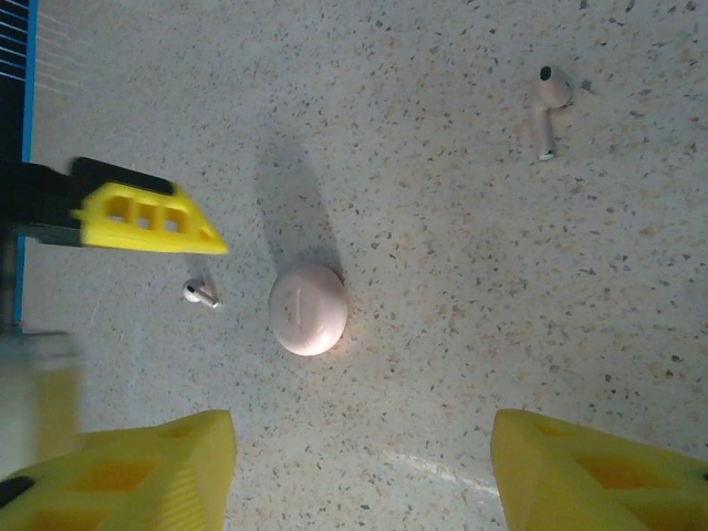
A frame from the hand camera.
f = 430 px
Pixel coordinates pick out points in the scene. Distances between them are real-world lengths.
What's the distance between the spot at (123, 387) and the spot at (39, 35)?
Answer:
532 millimeters
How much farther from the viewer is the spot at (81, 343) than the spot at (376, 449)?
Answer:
249 millimeters
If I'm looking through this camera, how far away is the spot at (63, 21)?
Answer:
534 millimeters
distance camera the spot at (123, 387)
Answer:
393 millimeters
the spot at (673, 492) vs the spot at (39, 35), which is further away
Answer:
the spot at (39, 35)
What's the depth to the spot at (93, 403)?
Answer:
436 millimeters
